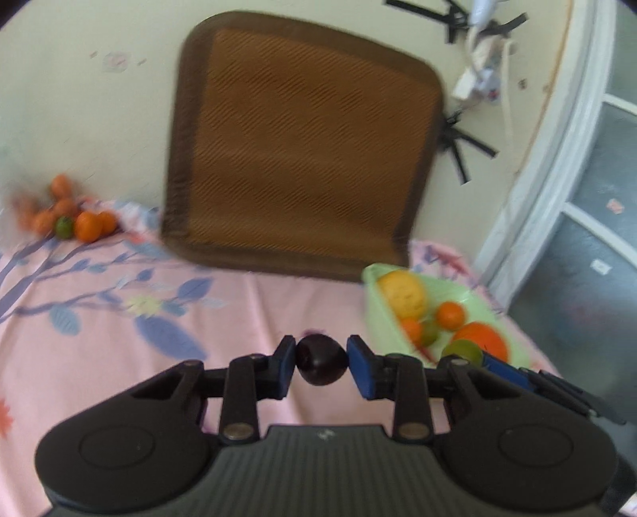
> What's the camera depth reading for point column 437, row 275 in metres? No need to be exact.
~0.48 m
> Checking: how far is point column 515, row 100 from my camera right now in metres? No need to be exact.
~0.42 m
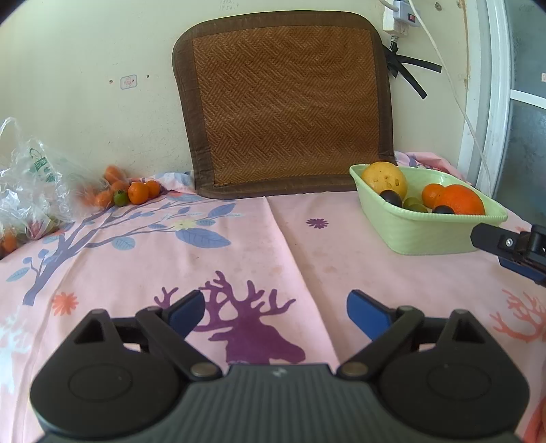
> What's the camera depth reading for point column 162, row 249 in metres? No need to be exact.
~0.25 m
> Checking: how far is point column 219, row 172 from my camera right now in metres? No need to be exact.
~0.44 m
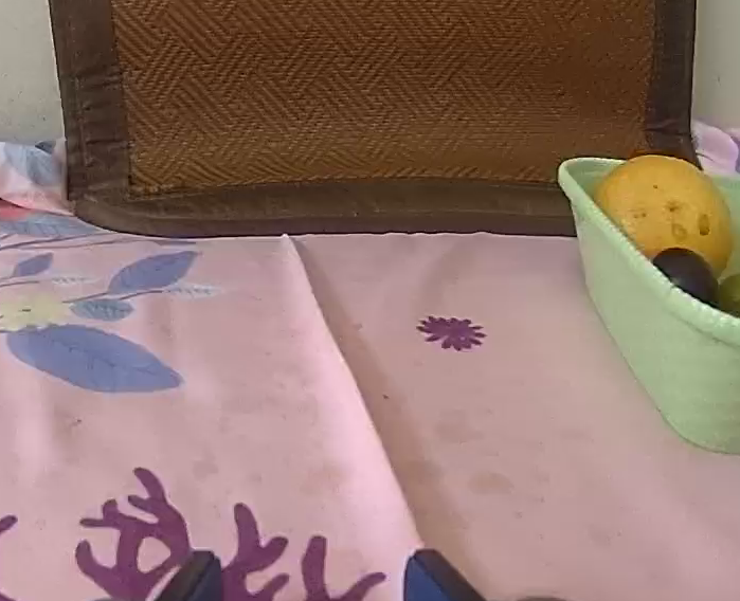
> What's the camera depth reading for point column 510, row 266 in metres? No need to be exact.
~0.36 m
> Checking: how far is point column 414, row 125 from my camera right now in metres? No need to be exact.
~0.46 m
